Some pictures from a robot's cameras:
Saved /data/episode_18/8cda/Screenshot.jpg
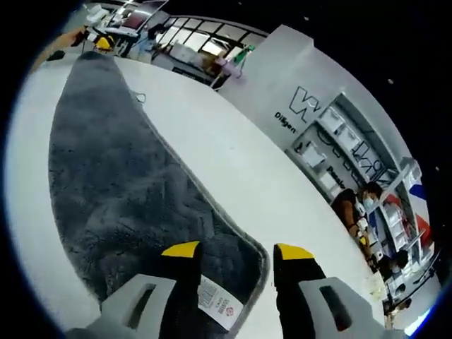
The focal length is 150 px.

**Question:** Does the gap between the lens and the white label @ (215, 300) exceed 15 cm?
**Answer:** no

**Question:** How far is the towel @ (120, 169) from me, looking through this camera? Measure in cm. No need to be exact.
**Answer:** ~12 cm

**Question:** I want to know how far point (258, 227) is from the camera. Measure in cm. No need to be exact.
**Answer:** ~21 cm

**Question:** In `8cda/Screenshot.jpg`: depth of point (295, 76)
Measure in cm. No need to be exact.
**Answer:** ~201 cm

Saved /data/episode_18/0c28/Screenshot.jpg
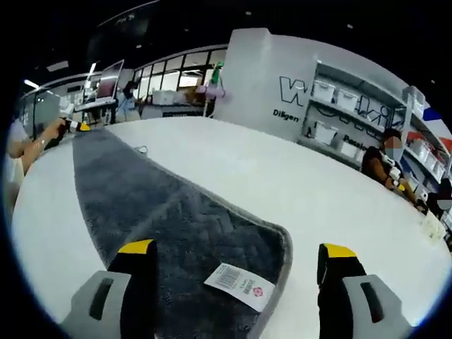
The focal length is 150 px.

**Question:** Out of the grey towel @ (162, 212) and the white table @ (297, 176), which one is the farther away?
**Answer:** the white table

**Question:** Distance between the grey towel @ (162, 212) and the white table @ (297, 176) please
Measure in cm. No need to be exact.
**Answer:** ~32 cm

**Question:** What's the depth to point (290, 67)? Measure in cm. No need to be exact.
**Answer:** ~193 cm

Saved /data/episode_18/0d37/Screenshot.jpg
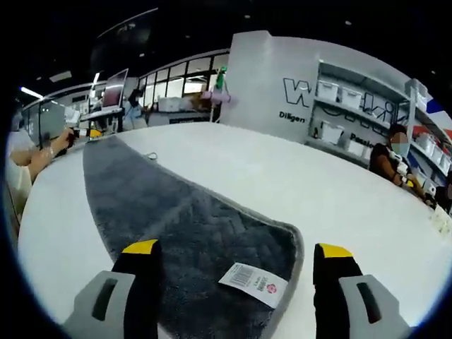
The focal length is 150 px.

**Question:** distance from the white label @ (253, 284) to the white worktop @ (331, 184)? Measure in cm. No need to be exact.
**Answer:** ~37 cm

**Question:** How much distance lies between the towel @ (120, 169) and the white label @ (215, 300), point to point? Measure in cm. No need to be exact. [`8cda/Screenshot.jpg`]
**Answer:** ~14 cm

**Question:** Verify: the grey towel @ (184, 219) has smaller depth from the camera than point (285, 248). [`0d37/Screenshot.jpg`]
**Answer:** no

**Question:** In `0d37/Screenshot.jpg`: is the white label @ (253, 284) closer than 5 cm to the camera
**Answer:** no

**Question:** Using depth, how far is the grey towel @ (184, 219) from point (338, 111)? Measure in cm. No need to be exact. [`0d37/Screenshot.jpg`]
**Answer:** ~262 cm

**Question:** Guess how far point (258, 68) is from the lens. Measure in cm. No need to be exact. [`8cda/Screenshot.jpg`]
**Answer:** ~218 cm

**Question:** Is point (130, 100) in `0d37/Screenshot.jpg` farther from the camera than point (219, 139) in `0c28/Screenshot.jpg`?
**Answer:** yes

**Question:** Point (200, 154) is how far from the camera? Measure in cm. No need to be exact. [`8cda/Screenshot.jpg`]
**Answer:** ~25 cm

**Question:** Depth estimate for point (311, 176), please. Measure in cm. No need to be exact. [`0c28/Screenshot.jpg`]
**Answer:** ~39 cm

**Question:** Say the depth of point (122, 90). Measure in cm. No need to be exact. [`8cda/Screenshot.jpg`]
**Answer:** ~20 cm

